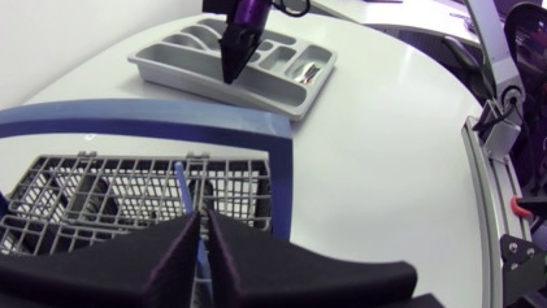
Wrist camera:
[request] For this image, determine the depth of the point at [377, 237]. Use cm. Return JSON.
[reply] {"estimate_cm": 32.7}
[request] Estimate depth: the point at [255, 198]. Use cm. Return JSON.
[reply] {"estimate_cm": 21.2}
[request] closer to camera: the point at [120, 77] or the point at [430, 243]? Return JSON.
[reply] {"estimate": "point at [430, 243]"}
[request] In this picture, how far from the camera is the point at [328, 230] in cm? Return JSON.
[reply] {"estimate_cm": 33.0}
[request] what depth is the point at [7, 56] at
Use cm. Return JSON.
[reply] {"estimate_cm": 40.2}
[request] How far are the point at [255, 198] and the point at [377, 237] from each other in cm? Return JSON.
[reply] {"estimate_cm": 19.2}
[request] Tell me the distance between the point at [383, 173] and the point at [7, 56]. Use cm. Return JSON.
[reply] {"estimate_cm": 74.3}
